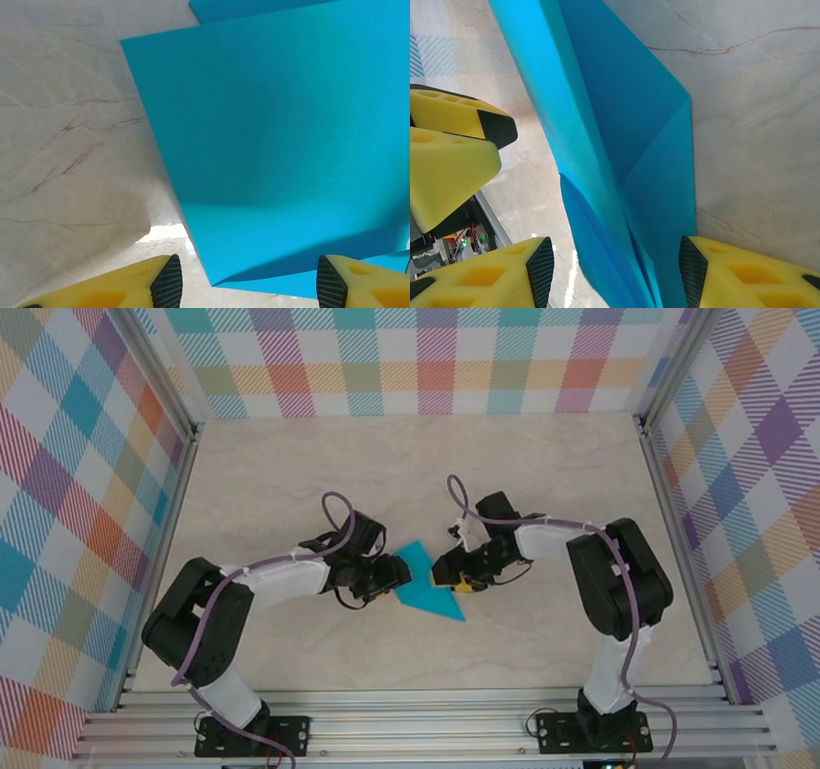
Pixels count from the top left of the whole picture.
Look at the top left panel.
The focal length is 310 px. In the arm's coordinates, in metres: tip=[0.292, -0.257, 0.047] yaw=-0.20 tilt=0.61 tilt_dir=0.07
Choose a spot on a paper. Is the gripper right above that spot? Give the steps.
Paper: at (305, 122)
Spot straight below the gripper: (209, 234)
Gap right in the image ≈ 0.029 m
Gap up in the image ≈ 0.040 m
Image right, in the arm's axes = (cos(yaw), sin(yaw)) = (cos(-0.20), sin(-0.20)) = (0.980, -0.199)
Image up, in the arm's axes = (-sin(yaw), cos(yaw)) = (0.199, 0.980)
Move = gap right · image right + gap up · image up = 0.029 · (0.980, -0.199) + 0.040 · (0.199, 0.980) = (0.036, 0.033) m
Goal = tip + move = (0.292, -0.257) + (0.036, 0.033) = (0.328, -0.224) m
Distance to move = √(0.036² + 0.033²) = 0.049 m
Lined up (within 0.02 m)? 0.049 ≥ 0.02, so no
